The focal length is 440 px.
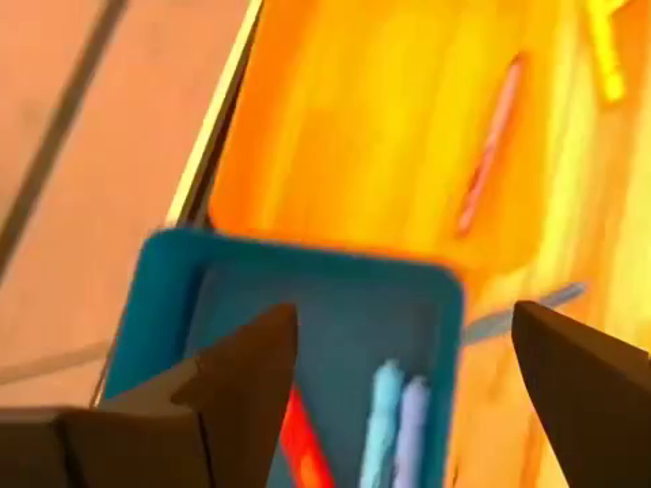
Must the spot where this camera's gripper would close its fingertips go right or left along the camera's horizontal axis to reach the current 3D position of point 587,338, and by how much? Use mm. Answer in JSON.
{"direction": "right", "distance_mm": 28}

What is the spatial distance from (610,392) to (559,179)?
0.26 m

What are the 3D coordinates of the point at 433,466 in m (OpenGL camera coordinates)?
(0.059, -0.121, -0.231)

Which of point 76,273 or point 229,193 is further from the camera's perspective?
point 76,273

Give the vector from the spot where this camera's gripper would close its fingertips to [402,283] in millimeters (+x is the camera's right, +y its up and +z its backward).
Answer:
(29, -6, -174)

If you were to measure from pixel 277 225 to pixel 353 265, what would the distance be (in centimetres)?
8.2

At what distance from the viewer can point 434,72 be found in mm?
328

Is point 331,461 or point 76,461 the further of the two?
point 331,461

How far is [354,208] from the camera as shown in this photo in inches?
12.31

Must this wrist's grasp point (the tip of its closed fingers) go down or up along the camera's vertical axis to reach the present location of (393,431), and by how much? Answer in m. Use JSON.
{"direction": "down", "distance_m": 0.096}

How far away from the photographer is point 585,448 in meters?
0.07

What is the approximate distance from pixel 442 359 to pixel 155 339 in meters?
0.17

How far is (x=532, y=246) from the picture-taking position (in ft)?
0.93

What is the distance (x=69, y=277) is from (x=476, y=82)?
1.32m

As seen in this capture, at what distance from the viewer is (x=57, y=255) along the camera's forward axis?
1.34 m

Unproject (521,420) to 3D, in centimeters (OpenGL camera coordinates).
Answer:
(12.2, -11.0, -26.0)

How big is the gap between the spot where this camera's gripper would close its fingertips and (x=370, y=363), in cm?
18.6

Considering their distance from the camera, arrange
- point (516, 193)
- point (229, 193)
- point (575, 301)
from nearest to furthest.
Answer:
point (575, 301) < point (516, 193) < point (229, 193)

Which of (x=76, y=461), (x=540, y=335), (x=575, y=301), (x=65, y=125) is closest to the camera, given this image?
(x=76, y=461)

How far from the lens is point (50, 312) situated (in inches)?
51.35

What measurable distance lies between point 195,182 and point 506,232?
0.745ft

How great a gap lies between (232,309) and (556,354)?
0.25 meters

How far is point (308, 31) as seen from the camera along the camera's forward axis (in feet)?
1.16

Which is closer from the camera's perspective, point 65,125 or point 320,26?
point 320,26

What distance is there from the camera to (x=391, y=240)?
0.991ft

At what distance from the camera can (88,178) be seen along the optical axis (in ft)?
4.51

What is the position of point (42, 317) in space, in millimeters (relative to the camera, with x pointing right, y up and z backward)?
(-787, -208, -1306)
